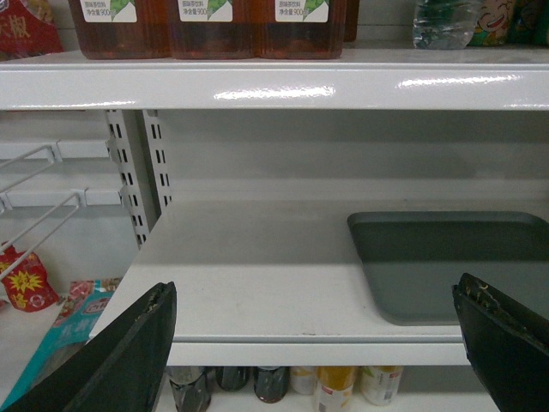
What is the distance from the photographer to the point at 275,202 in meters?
0.686

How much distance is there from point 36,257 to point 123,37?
0.618 meters

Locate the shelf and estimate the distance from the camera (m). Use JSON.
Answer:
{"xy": [249, 267], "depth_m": 0.508}

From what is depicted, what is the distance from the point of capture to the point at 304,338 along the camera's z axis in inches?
15.61

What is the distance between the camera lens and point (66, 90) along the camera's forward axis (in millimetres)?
239

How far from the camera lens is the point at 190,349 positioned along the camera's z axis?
0.393 m

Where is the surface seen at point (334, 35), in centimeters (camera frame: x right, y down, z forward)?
(4.1, -14.4, 27.8)

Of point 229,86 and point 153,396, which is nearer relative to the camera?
point 153,396

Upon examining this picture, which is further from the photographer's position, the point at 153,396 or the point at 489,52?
the point at 489,52

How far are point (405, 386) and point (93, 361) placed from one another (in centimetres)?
69.6

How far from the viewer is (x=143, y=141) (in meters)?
0.646

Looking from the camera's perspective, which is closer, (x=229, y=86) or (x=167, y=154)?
(x=229, y=86)

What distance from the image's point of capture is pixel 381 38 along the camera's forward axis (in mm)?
541

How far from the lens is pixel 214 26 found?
10.46 inches

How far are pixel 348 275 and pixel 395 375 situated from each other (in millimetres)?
223

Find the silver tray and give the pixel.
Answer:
(447, 261)

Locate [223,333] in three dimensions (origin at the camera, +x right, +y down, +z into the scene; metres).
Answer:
(-0.069, 0.136, 0.399)

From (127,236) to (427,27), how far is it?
2.100ft

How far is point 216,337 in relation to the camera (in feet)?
1.300
